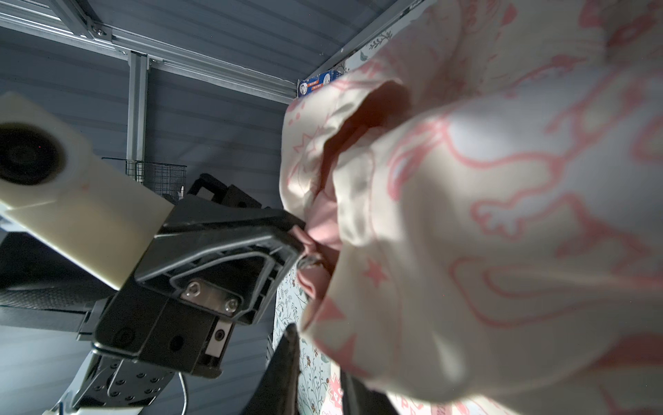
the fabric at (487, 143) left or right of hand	Right.
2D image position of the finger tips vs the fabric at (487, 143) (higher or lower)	Lower.
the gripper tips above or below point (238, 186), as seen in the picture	Below.
